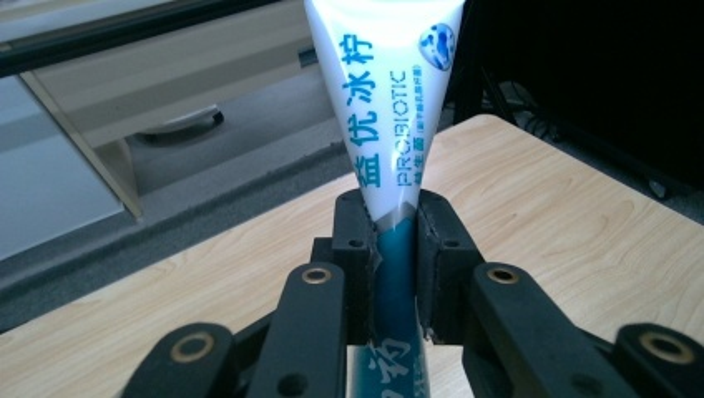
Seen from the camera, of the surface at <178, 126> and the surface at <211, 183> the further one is the surface at <178, 126>.
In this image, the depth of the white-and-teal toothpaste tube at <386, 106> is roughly 0.09m.
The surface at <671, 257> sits 0.35m from the camera.
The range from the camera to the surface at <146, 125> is 1.24m.
